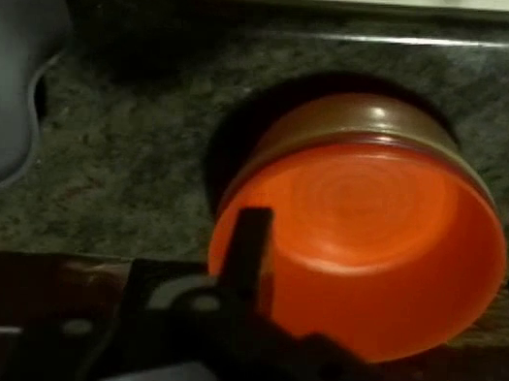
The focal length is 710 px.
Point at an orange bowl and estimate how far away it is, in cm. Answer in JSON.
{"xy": [389, 248], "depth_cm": 34.6}
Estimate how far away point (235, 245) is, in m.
0.137
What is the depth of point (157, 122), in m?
0.324
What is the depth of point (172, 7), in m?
0.294
